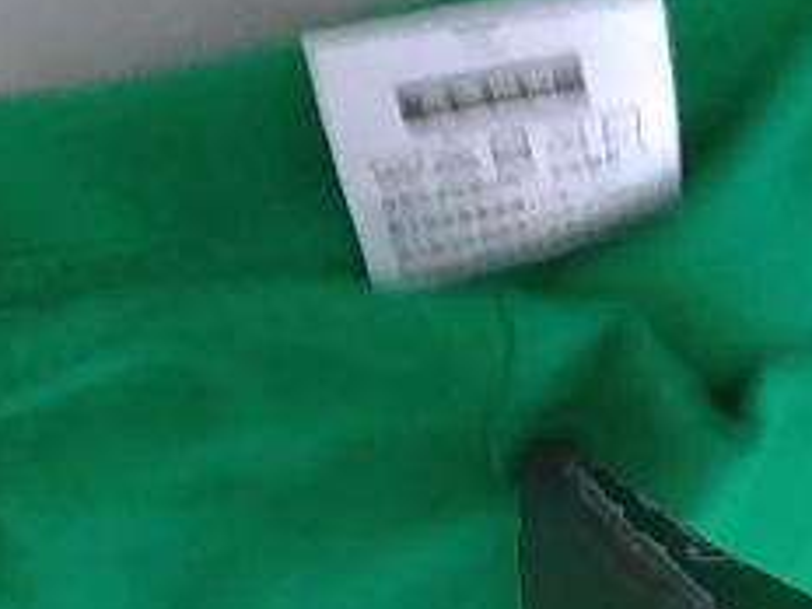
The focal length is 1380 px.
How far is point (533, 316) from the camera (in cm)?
13.6
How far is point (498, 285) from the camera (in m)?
0.136
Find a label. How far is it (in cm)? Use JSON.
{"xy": [498, 134], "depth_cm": 12.6}
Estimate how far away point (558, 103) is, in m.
0.124
